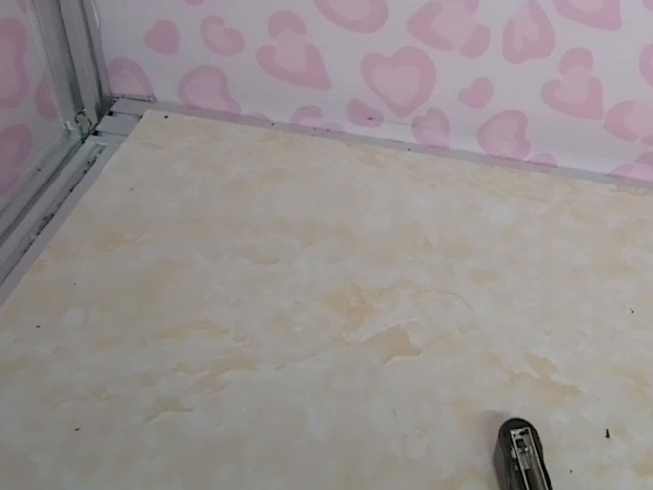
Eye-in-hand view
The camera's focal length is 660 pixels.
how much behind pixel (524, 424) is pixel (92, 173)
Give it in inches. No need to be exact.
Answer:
9 inches
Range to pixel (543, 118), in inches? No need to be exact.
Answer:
25 inches
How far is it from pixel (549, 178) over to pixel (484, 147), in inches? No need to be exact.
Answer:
3 inches
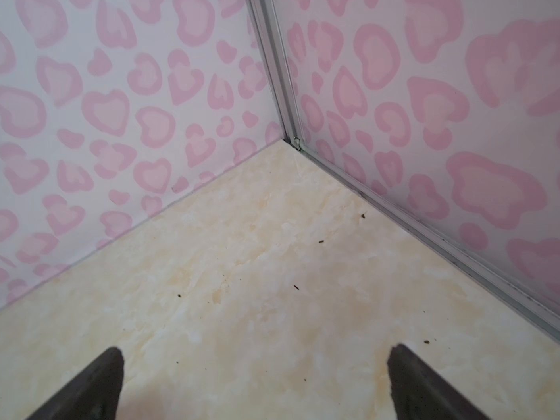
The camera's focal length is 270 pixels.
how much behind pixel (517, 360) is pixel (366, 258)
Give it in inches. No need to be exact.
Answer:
4 inches
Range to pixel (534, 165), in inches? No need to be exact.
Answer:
10 inches
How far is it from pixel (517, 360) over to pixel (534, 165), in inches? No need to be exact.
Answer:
6 inches
